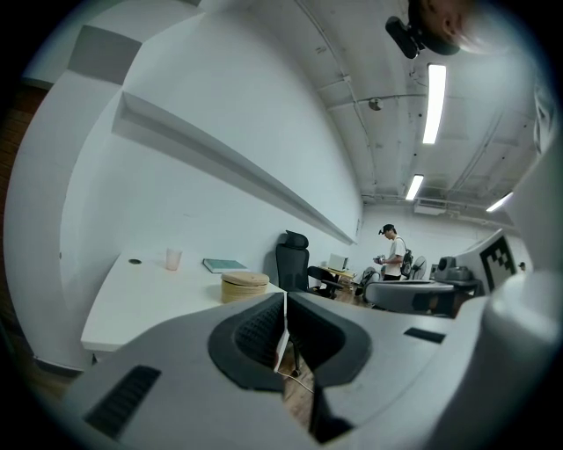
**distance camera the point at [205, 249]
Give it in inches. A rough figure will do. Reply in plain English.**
In this image, the depth of the point at [205, 249] is roughly 31 inches.

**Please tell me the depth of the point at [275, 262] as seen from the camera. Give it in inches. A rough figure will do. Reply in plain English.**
The point at [275, 262] has a depth from the camera of 54 inches.

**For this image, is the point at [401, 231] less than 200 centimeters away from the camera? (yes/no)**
no

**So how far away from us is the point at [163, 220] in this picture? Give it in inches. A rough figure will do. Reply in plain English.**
The distance from the camera to the point at [163, 220] is 23 inches.

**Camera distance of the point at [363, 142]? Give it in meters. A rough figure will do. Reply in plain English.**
The camera is separated from the point at [363, 142] by 2.16 meters.

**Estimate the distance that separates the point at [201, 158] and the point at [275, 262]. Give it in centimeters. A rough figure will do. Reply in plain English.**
The distance separating the point at [201, 158] and the point at [275, 262] is roughly 114 centimeters.

